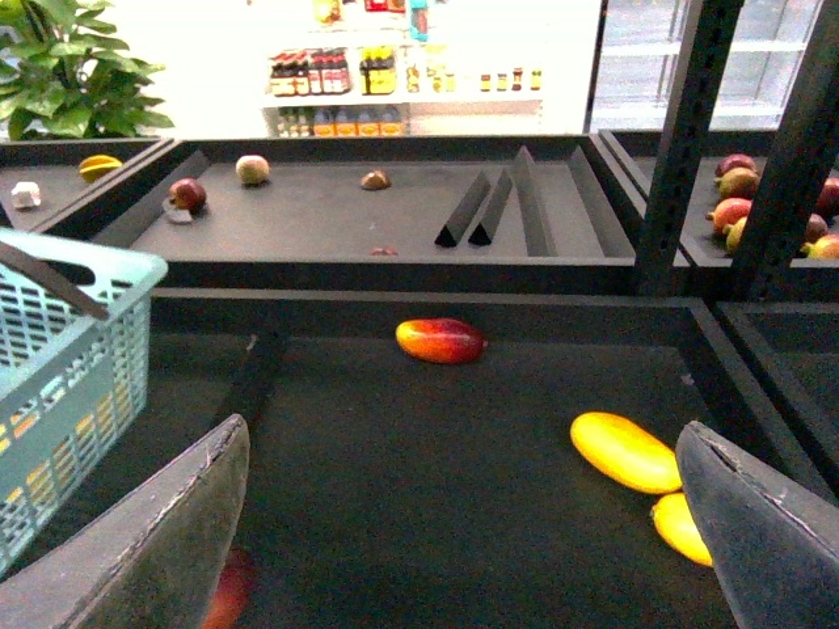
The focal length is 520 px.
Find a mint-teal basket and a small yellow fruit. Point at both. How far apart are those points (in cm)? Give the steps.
Mint-teal basket: at (74, 370), depth ~ 44.3 cm
Small yellow fruit: at (610, 442), depth ~ 57.2 cm
Offset across the image ~ 51.3 cm
Depth offset = 57.2 - 44.3 = 12.9 cm
Total distance = sqrt(offset across the image**2 + depth offset**2) = sqrt(51.3**2 + 12.9**2) = 52.9 cm
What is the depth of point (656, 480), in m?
0.54
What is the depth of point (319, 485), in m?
0.59
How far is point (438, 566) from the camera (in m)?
0.51
